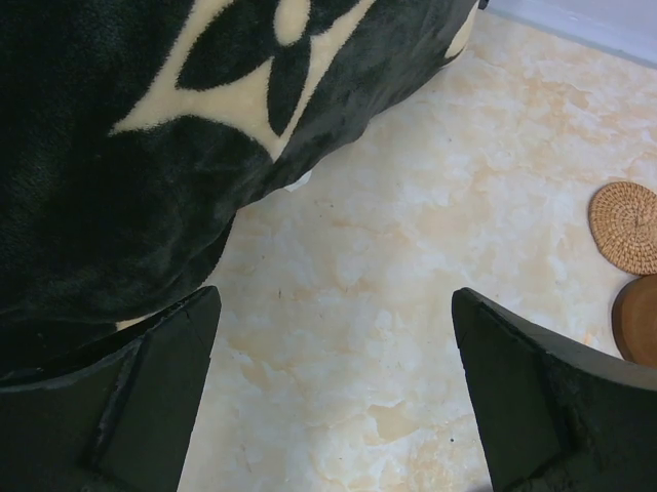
Q1. Could you work out how far sideways the hand has to go to line up with the woven coaster at pixel <623, 207>? Tell me briefly.
A1. For the woven coaster at pixel <623, 207>: 11.5 inches right.

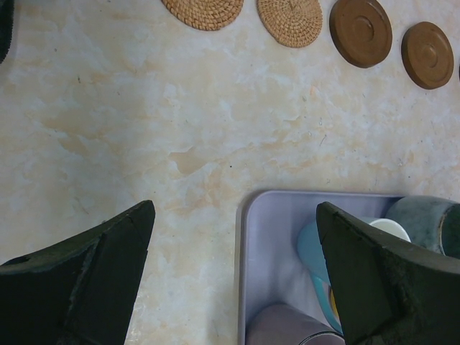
Q2. Could you work out how far sideways the hand has to go to line up with the woven coaster at pixel <292, 21>? Tell me briefly.
A2. For the woven coaster at pixel <292, 21>: 2.9 inches right.

